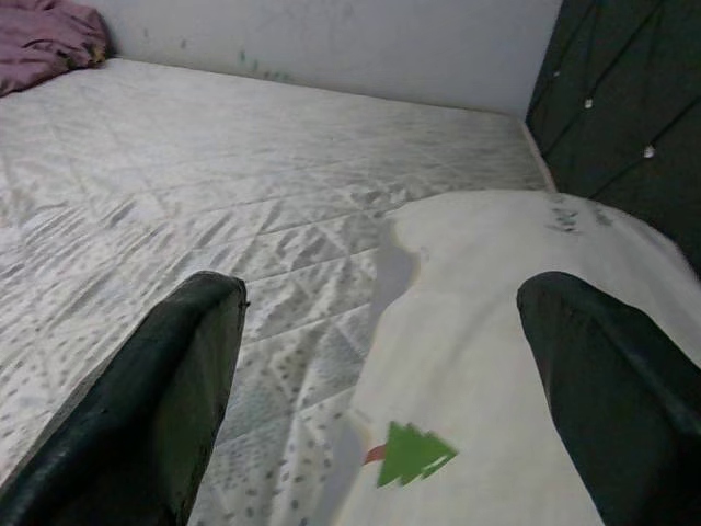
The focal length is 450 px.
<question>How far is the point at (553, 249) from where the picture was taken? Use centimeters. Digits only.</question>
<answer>38.6</answer>
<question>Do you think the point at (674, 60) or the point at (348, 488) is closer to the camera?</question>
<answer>point at (348, 488)</answer>
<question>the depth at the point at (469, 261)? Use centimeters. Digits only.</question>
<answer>39.3</answer>
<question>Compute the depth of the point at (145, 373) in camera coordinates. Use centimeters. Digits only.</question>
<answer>6.1</answer>
